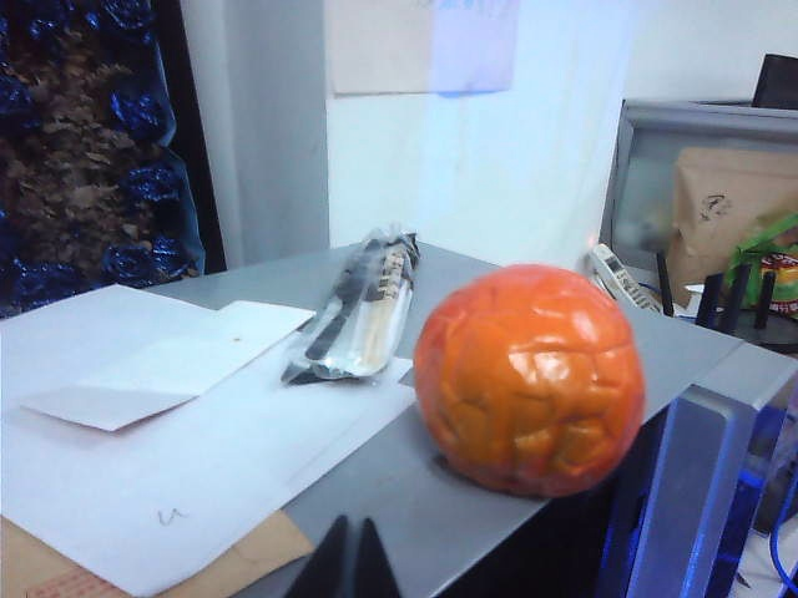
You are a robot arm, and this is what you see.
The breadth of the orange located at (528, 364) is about 0.069 meters.
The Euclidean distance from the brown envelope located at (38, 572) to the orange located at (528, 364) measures 0.146 meters.
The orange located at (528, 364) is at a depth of 0.160 meters.
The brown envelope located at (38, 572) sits 0.153 meters from the camera.
